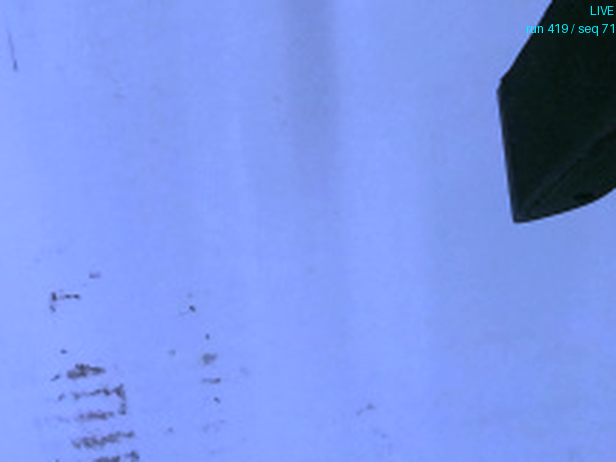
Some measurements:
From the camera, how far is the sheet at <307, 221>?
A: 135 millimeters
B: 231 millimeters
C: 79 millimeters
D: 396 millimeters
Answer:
B: 231 millimeters
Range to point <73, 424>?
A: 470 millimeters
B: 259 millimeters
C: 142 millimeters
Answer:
B: 259 millimeters
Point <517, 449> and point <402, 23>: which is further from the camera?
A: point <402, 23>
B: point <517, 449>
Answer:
B: point <517, 449>
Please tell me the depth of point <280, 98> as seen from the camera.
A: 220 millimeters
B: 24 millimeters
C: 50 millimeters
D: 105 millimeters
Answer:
A: 220 millimeters
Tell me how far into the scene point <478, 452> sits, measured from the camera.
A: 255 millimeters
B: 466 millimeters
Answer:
A: 255 millimeters
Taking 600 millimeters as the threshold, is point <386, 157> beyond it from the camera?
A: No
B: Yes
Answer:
A: No
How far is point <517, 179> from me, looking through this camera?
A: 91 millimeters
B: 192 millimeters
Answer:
A: 91 millimeters
